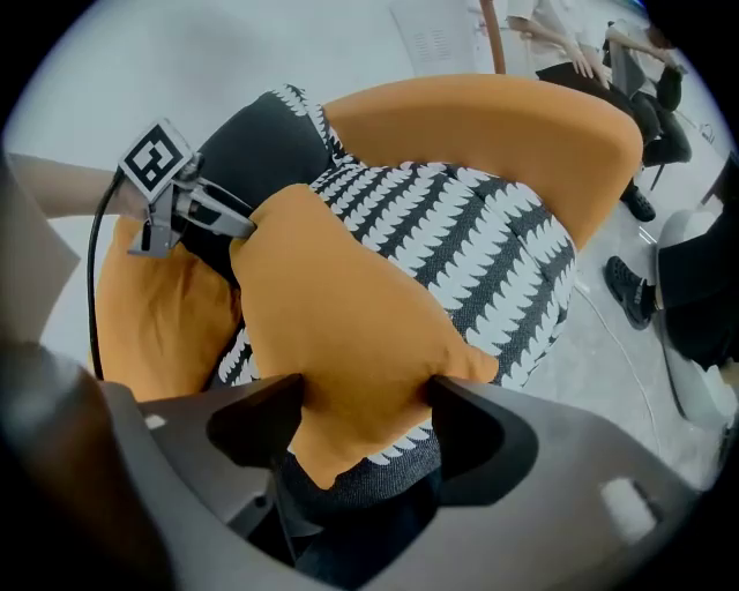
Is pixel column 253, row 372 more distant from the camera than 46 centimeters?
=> No.
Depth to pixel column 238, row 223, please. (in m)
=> ~0.182 meters.
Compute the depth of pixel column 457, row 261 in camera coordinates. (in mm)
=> ~196 millimeters.
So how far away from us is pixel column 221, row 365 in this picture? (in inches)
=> ~11.4 inches.
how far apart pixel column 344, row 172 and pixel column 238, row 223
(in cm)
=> ~29.5 centimeters.
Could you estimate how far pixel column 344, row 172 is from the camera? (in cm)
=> ~37.0 centimeters.
